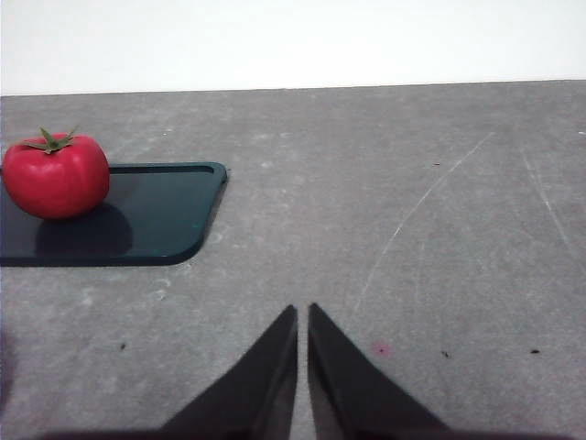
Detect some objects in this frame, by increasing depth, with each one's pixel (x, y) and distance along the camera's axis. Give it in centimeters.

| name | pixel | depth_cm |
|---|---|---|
| red tomato | [58, 175] | 33.5 |
| dark green tray | [150, 214] | 37.3 |

